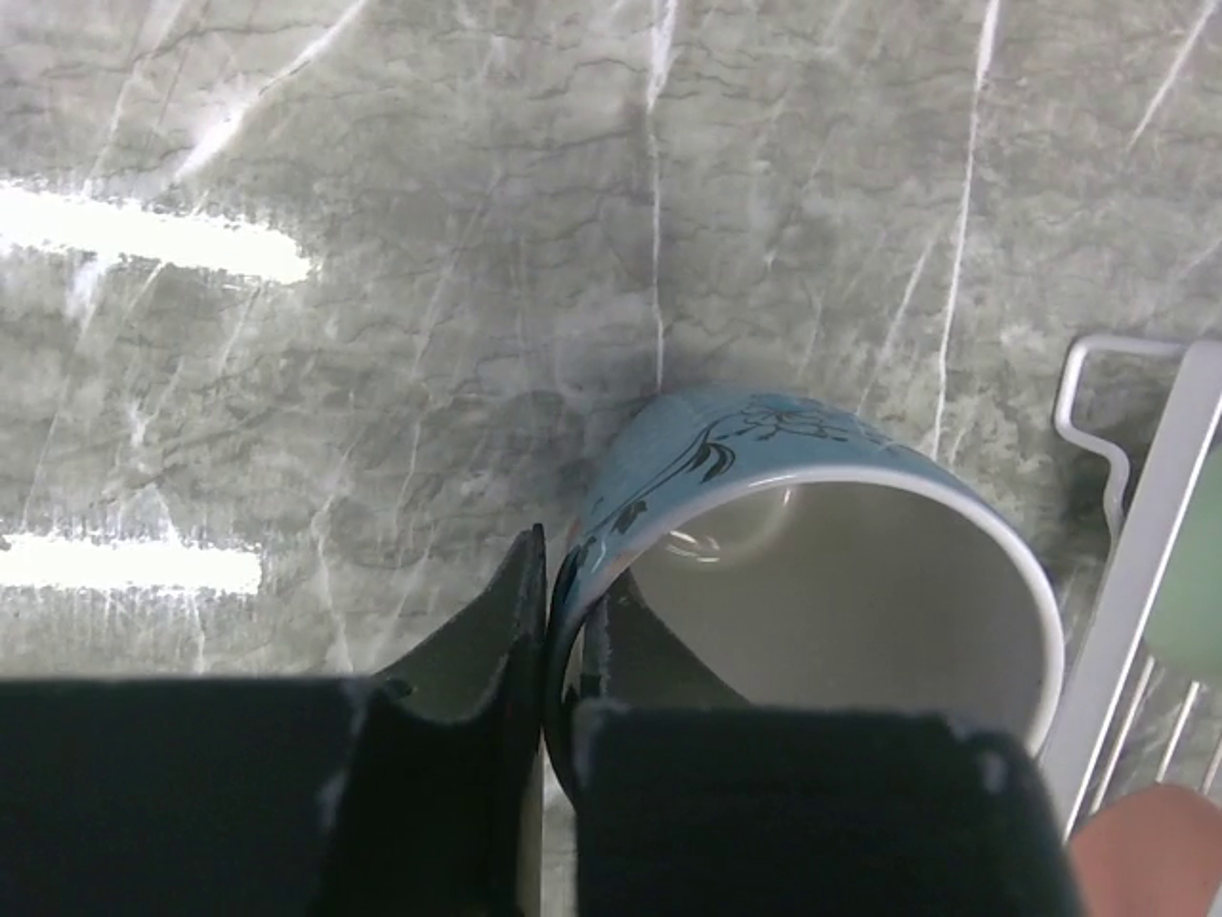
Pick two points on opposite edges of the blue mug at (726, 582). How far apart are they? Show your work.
Real span ≈ 7.3 cm
Edge pixels: (554, 597), (1031, 556)
Span in pixels = √((1031 − 554)² + (597 − 556)²) = 479 px
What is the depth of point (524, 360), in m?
0.197
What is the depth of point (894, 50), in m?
0.204
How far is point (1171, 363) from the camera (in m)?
0.265
